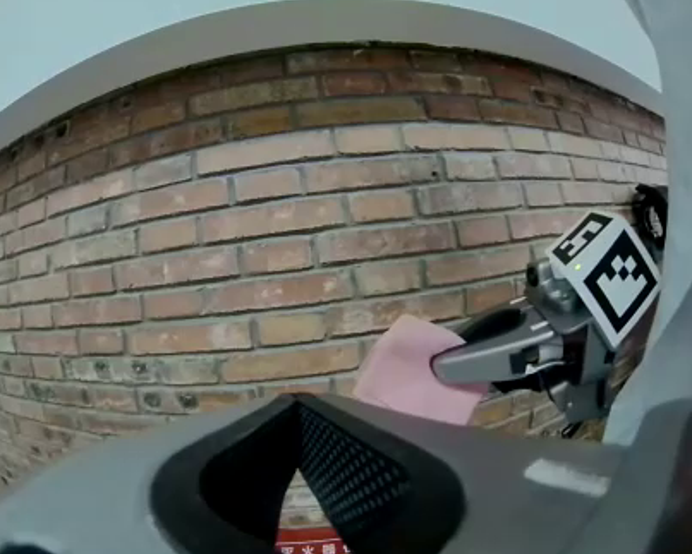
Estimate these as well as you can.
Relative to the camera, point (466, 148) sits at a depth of forty-five centimetres.
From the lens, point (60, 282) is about thirty-two centimetres away.
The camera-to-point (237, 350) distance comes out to forty centimetres.
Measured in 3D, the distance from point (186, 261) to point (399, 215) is thirty-six centimetres.
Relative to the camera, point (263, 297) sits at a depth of forty centimetres.
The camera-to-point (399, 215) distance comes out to forty-three centimetres.
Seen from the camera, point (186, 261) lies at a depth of thirty-seven centimetres.
